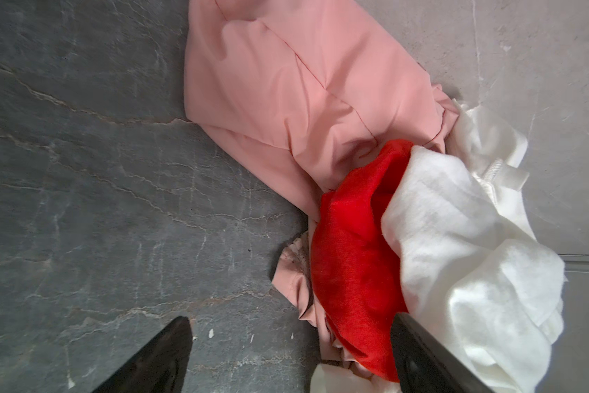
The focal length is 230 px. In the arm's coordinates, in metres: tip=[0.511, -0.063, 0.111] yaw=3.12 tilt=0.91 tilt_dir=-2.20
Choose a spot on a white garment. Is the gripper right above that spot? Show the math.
White garment: pixel (465, 253)
Spot straight below the gripper: (212, 303)
Offset right in the picture: about 0.124 m
Offset up in the picture: about 0.031 m
Picture right, in the arm's axes = (cos(yaw), sin(yaw)) = (cos(3.12), sin(3.12)) = (-1.000, 0.022)
Picture up, in the arm's axes = (-sin(yaw), cos(yaw)) = (-0.022, -1.000)
Move = offset right * picture right + offset up * picture up = 0.124 * (-1.000, 0.022) + 0.031 * (-0.022, -1.000) = (-0.125, -0.028) m
Goal = tip + move = (0.511, -0.063) + (-0.125, -0.028) = (0.386, -0.091) m
Distance to move = sqrt((-0.125)^2 + (-0.028)^2) = 0.128 m
Lined up (within 0.02 m)? 0.128 >= 0.02, so no
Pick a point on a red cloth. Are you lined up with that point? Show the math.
Red cloth: pixel (353, 260)
Spot straight below the gripper: (212, 303)
Offset right in the picture: about 0.075 m
Offset up in the picture: about 0.028 m
Picture right, in the arm's axes = (cos(yaw), sin(yaw)) = (cos(3.12), sin(3.12)) = (-1.000, 0.022)
Picture up, in the arm's axes = (-sin(yaw), cos(yaw)) = (-0.022, -1.000)
Move = offset right * picture right + offset up * picture up = 0.075 * (-1.000, 0.022) + 0.028 * (-0.022, -1.000) = (-0.076, -0.026) m
Goal = tip + move = (0.511, -0.063) + (-0.076, -0.026) = (0.435, -0.089) m
Distance to move = sqrt((-0.076)^2 + (-0.026)^2) = 0.080 m
Lined up (within 0.02 m)? 0.080 >= 0.02, so no
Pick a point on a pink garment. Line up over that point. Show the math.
Pink garment: pixel (284, 91)
Spot straight below the gripper: (212, 303)
Offset right in the picture: about 0.029 m
Offset up in the picture: about 0.148 m
Picture right, in the arm's axes = (cos(yaw), sin(yaw)) = (cos(3.12), sin(3.12)) = (-1.000, 0.022)
Picture up, in the arm's axes = (-sin(yaw), cos(yaw)) = (-0.022, -1.000)
Move = offset right * picture right + offset up * picture up = 0.029 * (-1.000, 0.022) + 0.148 * (-0.022, -1.000) = (-0.032, -0.147) m
Goal = tip + move = (0.511, -0.063) + (-0.032, -0.147) = (0.479, -0.210) m
Distance to move = sqrt((-0.032)^2 + (-0.147)^2) = 0.150 m
Lined up already (within 0.02 m)? 0.150 >= 0.02, so no
